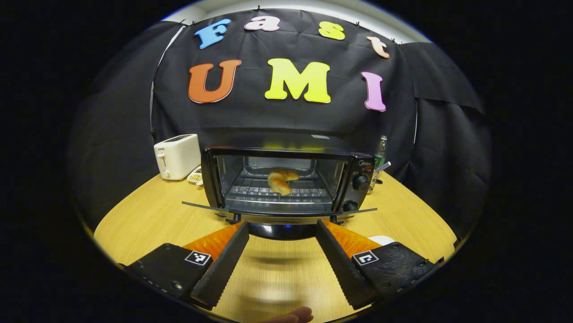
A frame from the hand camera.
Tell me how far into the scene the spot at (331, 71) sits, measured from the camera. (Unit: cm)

57.3 cm

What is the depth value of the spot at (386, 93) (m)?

0.590 m

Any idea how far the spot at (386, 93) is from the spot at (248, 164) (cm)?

88.0 cm

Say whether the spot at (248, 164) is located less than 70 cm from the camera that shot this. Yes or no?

Yes

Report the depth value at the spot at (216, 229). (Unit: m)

0.252 m

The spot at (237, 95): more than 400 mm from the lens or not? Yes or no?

Yes

